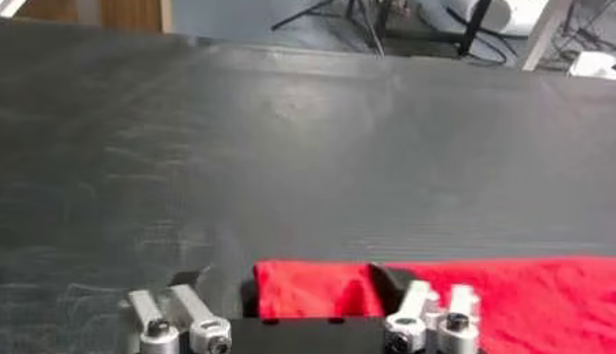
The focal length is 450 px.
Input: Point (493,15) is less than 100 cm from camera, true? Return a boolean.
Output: False
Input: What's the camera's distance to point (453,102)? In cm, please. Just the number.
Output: 38.7
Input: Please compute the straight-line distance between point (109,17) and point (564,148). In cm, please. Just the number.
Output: 88.4
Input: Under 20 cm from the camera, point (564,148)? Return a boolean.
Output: False
